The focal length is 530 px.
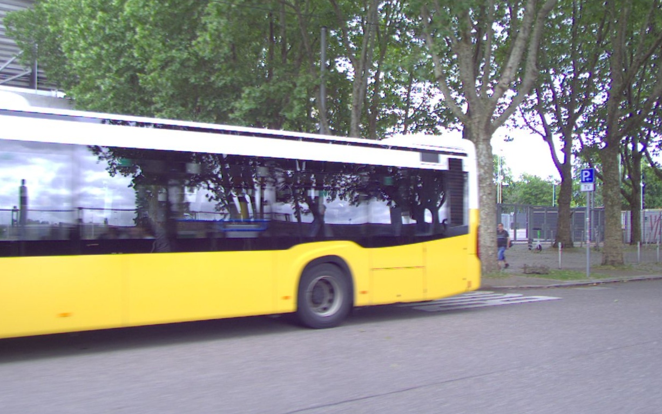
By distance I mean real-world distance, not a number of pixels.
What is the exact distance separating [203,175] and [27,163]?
114 inches

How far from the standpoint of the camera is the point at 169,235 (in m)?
6.71

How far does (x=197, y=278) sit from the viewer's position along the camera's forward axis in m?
6.90

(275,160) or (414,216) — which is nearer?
(275,160)

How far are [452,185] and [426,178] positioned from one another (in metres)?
0.55

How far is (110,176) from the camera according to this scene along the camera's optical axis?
863 cm

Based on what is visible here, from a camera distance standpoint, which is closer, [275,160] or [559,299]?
[275,160]

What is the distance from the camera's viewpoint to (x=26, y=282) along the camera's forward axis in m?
5.78

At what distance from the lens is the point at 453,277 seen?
9494mm

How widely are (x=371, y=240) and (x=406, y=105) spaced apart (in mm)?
27296

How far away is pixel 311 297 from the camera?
807cm

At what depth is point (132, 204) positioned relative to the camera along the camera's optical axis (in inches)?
346

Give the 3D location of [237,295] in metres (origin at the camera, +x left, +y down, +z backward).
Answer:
(1.28, 1.17, -7.21)

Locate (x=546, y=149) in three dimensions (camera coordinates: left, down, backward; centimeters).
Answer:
(-1160, -296, -2978)

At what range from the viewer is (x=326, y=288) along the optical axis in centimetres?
836

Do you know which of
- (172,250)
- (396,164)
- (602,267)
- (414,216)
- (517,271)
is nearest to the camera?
(172,250)

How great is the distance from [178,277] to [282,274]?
153 centimetres

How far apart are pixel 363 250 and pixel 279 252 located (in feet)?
4.91

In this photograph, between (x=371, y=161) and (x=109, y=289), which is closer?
(x=109, y=289)

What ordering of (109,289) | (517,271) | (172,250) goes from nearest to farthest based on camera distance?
(109,289)
(172,250)
(517,271)

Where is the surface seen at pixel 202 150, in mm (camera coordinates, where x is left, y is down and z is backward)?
(1741, -730, -7075)

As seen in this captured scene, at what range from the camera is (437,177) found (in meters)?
9.53

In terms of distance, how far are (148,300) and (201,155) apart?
194cm
